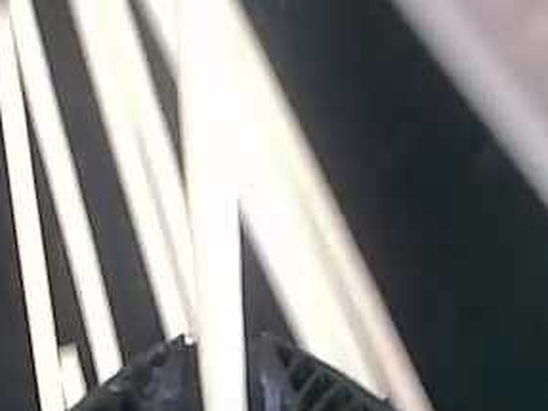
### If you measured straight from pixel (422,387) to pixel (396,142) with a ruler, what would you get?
0.072 m.

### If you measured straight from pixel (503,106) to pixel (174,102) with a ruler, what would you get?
0.101 m.

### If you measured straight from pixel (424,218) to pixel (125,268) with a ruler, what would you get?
0.088 m.

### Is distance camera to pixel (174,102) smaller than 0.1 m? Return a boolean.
False

